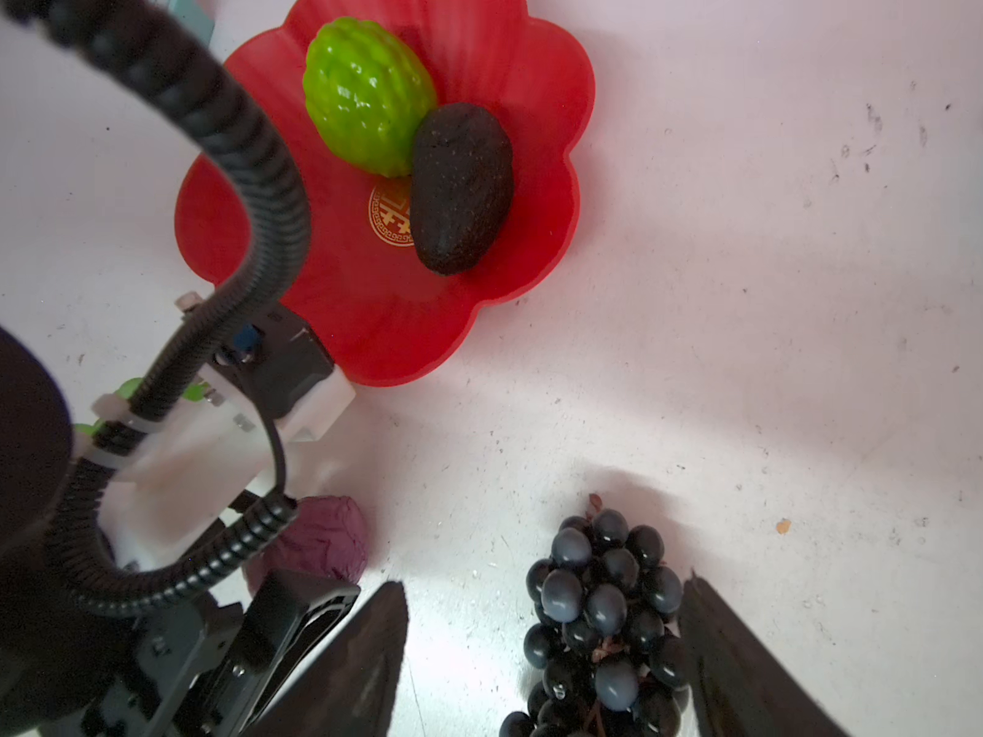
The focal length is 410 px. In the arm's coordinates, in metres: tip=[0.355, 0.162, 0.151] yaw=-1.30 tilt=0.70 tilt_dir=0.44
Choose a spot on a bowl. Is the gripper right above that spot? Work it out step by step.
Bowl: pixel (540, 96)
Going straight down, the gripper lands at: (583, 537)
Gap right in the image ≈ -0.021 m
Gap up in the image ≈ 0.230 m
Image right, in the arm's axes = (cos(yaw), sin(yaw)) = (cos(-1.30), sin(-1.30)) = (0.267, -0.964)
Image up, in the arm's axes = (-sin(yaw), cos(yaw)) = (0.964, 0.267)
Move = gap right × image right + gap up × image up = -0.021 × (0.267, -0.964) + 0.230 × (0.964, 0.267) = (0.216, 0.082) m
Target = tip + move = (0.355, 0.162) + (0.216, 0.082) = (0.571, 0.244) m
Distance to move = √(0.216² + 0.082²) = 0.231 m
Lined up (within 0.02 m)? 0.231 ≥ 0.02, so no
